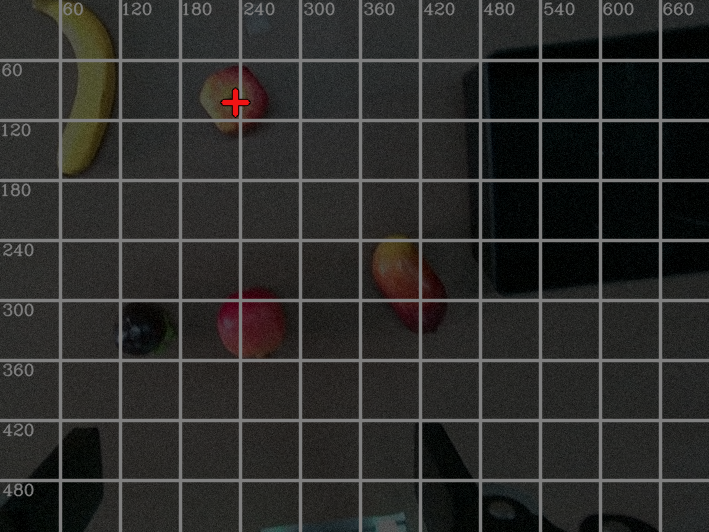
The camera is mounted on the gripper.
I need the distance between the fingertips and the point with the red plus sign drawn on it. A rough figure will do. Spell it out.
Forty-two centimetres

